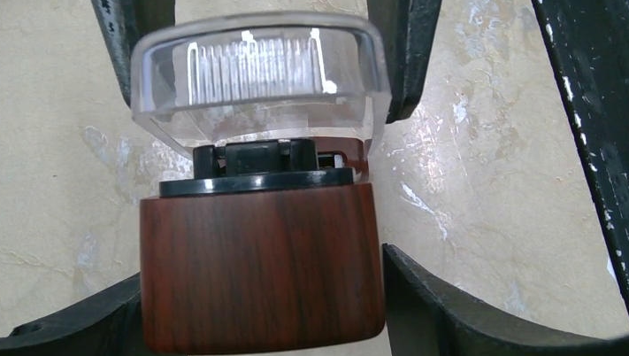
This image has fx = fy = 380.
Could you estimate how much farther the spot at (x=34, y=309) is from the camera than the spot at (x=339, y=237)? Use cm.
17.8 cm.
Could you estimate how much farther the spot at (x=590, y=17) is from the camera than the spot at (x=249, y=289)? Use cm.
21.0 cm.
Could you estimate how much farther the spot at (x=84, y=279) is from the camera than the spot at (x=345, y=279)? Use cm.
18.3 cm.
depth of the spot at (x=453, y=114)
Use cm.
26.8 cm.
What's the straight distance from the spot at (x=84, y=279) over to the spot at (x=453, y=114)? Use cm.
27.6 cm.
